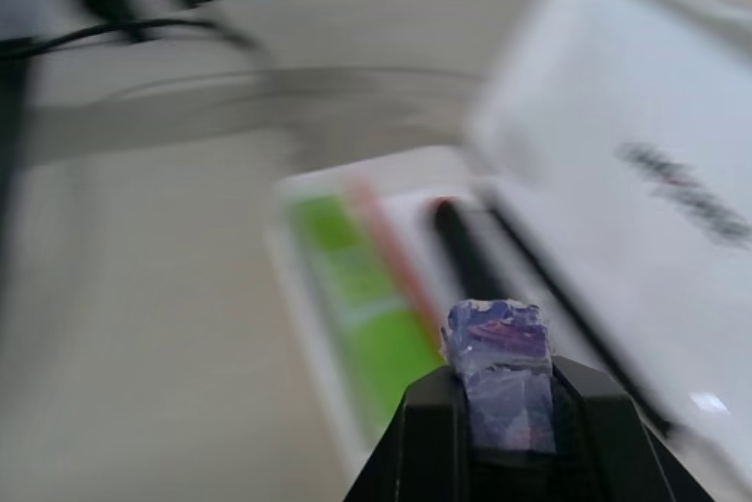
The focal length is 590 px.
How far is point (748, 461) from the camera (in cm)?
18.3
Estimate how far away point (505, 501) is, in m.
0.073
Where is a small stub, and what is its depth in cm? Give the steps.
Location: (499, 368)
Edge pixels: (460, 379), (551, 374)
Span in the image = sqrt((551 - 460)**2 + (379 - 374)**2) = 91 px
True span ~ 1.3 cm
Depth = focal length * true span / span in the image = 590 * 1.3 / 91 = 8.4 cm
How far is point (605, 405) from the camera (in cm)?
7.2
